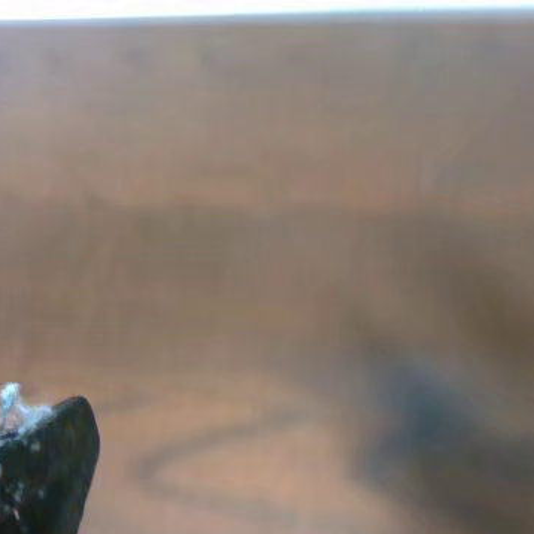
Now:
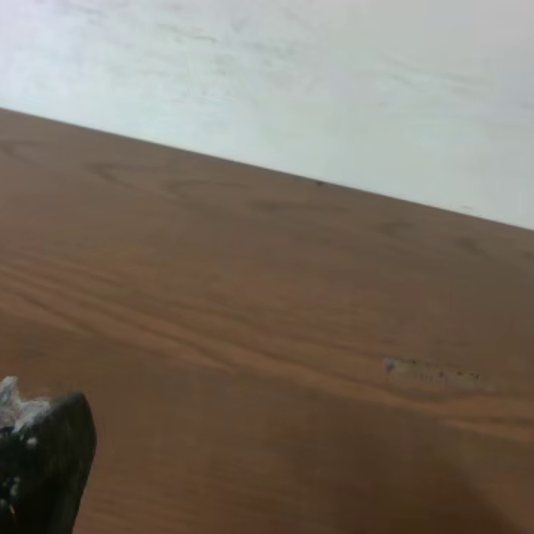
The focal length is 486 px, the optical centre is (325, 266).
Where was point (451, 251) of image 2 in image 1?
[465, 61]
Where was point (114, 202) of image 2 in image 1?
[158, 87]
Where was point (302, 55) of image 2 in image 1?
out of view
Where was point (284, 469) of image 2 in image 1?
[342, 271]
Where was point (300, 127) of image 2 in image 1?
out of view
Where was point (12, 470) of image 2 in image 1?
on the gripper
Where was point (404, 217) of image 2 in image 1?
[419, 34]
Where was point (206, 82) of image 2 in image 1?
out of view
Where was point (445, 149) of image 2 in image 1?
out of view
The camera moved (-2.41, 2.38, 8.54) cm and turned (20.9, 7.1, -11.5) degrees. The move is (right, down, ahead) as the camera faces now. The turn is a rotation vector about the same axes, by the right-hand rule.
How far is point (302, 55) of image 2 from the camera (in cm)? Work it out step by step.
In image 1: out of view, so can't triangulate
Depth by eye ≈ 53.9 cm
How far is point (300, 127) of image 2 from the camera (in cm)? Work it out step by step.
In image 1: out of view, so can't triangulate
Depth by eye ≈ 57.8 cm
